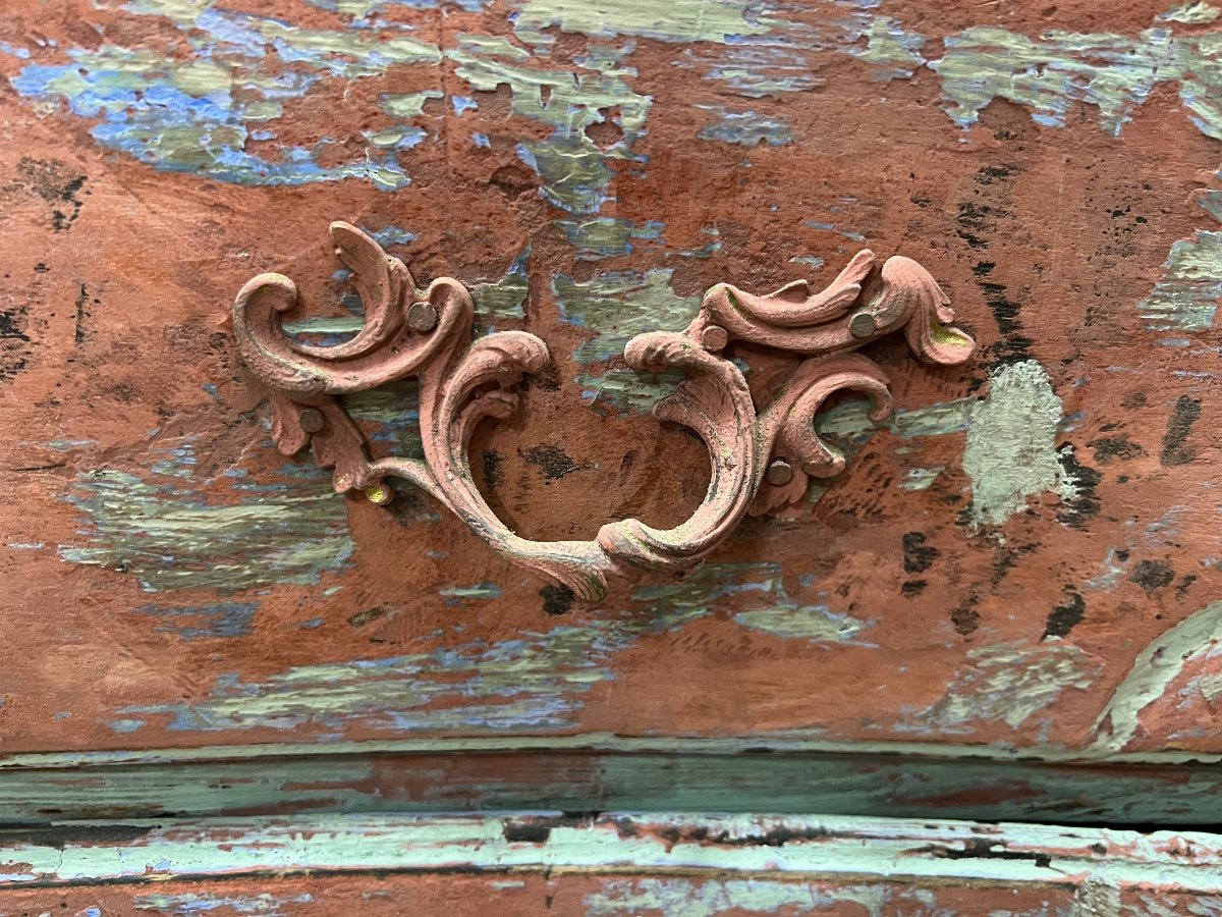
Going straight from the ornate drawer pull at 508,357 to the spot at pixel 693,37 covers 59 millimeters.
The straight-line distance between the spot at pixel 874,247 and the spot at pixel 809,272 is 11 millimeters.
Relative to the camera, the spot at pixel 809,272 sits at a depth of 147 millimeters.
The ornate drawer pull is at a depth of 145 millimeters.
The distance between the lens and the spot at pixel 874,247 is 146 millimeters.
